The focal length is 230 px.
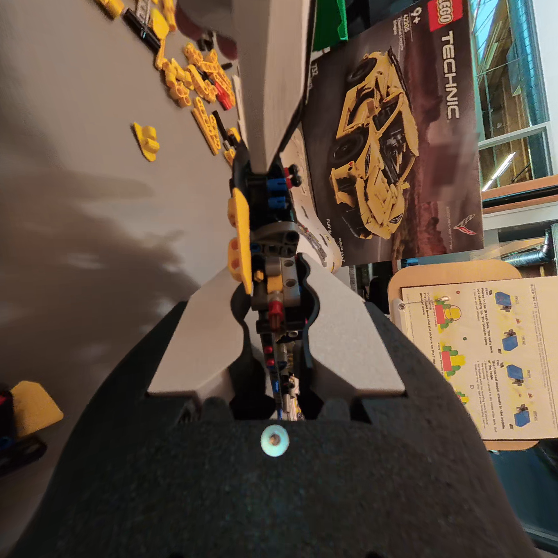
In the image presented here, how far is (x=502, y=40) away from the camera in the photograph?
3.565m

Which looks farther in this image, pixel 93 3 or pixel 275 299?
pixel 93 3

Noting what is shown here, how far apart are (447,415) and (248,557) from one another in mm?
52

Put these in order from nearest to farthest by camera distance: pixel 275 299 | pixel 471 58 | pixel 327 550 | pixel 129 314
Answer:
pixel 327 550 → pixel 275 299 → pixel 129 314 → pixel 471 58

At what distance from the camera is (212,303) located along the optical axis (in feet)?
0.307

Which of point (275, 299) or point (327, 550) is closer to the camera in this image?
point (327, 550)

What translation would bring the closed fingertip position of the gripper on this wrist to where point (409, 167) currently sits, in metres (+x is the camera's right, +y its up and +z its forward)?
(0.222, 0.173, 0.243)

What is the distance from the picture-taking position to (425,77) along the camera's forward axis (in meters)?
0.362

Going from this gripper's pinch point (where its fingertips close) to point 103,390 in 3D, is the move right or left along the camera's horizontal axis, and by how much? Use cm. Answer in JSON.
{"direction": "left", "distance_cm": 4.6}

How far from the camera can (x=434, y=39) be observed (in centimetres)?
34.9

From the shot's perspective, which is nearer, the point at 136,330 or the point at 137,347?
the point at 137,347

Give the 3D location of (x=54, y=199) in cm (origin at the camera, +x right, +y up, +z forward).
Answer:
(-11.6, 4.1, 12.1)

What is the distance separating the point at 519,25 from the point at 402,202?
5.032m

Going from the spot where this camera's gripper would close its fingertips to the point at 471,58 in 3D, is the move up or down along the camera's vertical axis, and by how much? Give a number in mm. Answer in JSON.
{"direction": "up", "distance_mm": 303}

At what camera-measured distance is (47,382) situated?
0.112 metres

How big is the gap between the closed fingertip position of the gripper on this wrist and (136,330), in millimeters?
103

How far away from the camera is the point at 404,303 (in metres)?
0.450

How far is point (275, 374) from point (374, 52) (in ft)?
1.693

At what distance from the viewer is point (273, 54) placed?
0.201 feet

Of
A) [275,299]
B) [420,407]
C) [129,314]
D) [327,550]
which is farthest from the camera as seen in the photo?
[129,314]

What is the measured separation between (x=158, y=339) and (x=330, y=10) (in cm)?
51.2

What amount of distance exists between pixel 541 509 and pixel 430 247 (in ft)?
16.026

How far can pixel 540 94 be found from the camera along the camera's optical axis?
9.386ft

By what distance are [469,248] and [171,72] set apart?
1.509ft

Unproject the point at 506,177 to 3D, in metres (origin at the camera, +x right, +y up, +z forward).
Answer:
(3.966, 1.764, 4.078)

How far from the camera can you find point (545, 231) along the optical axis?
329.9 cm

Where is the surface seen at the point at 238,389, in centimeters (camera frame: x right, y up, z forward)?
(-1.3, -3.4, 7.3)
